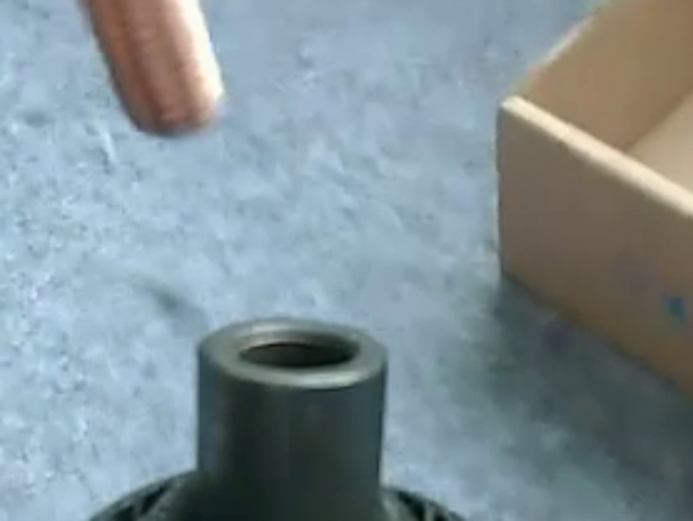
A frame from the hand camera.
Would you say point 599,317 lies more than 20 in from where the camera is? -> No
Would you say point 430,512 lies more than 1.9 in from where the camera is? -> Yes
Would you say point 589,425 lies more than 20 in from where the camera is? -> No
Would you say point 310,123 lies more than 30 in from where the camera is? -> No
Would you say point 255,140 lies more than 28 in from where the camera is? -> No
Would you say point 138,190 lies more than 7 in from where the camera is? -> Yes
